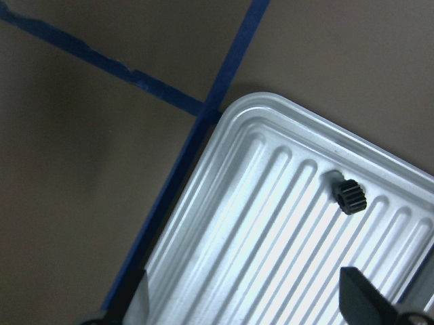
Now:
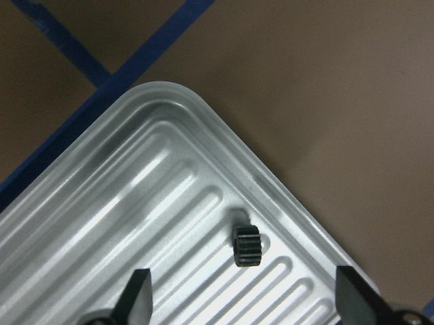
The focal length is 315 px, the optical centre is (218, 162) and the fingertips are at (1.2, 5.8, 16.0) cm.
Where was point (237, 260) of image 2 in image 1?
[346, 210]
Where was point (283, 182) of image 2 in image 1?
[360, 135]
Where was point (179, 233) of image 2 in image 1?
[291, 204]
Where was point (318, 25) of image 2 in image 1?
out of view
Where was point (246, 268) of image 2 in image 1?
[351, 215]
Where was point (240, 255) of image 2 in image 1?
[349, 205]
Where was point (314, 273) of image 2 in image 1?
[409, 201]
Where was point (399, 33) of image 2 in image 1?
out of view
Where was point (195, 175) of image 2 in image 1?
[290, 156]
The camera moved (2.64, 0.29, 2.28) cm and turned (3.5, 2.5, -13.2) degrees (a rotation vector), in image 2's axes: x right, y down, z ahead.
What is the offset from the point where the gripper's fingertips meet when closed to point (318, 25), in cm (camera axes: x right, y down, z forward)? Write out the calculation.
Same point in image 1: out of view, so can't triangulate
Estimated depth ≈ 17.2 cm
Right of the camera = (x - centre x) × depth / focal length = (318 - 218) × 17.2 / 315 = 5.5 cm
Down from the camera = (y - centre y) × depth / focal length = (25 - 162) × 17.2 / 315 = -7.5 cm
Offset = (right, down, depth) - fingertips = (5.5, -7.5, 17.2) - (1.2, 5.8, 16.0) = (4.3, -13.3, 1.2) cm
Between the fingers? no
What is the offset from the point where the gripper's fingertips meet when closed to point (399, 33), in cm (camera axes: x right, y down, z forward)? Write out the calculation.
Same point in image 1: out of view, so can't triangulate
Estimated depth ≈ 17.8 cm
Right of the camera = (x - centre x) × depth / focal length = (399 - 218) × 17.8 / 315 = 10.2 cm
Down from the camera = (y - centre y) × depth / focal length = (33 - 162) × 17.8 / 315 = -7.3 cm
Offset = (right, down, depth) - fingertips = (10.2, -7.3, 17.8) - (1.2, 5.8, 16.0) = (9.0, -13.1, 1.8) cm
Between the fingers? no
